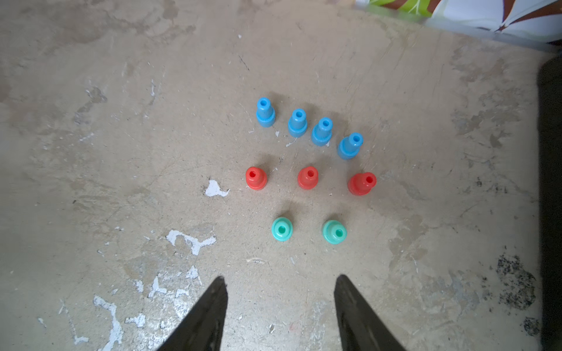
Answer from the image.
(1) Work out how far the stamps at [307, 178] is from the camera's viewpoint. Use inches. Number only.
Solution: 8.9
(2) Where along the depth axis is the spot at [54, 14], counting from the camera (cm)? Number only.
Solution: 32.0
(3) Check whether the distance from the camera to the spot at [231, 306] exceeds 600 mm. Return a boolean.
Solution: false
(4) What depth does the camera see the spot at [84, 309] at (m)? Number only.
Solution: 0.231
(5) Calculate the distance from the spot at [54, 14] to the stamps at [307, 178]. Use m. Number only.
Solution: 0.477
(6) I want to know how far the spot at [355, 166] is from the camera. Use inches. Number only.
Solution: 10.6
